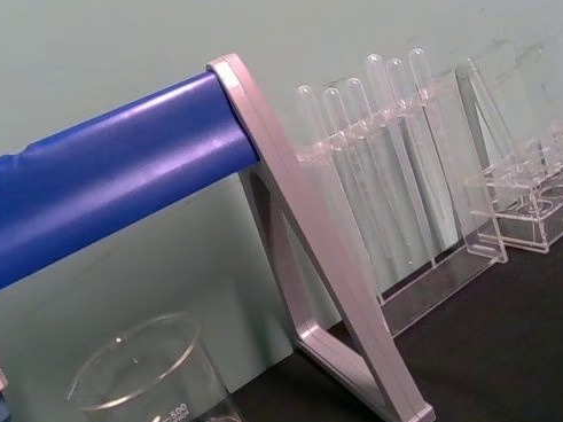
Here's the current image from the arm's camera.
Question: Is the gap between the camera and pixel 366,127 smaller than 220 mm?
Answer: no

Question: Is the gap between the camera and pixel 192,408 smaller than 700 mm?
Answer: yes

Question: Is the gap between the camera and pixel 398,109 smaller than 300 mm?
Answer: no

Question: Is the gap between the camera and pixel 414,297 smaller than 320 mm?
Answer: no

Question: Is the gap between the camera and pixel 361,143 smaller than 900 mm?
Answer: yes

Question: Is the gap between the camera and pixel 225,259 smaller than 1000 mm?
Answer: yes

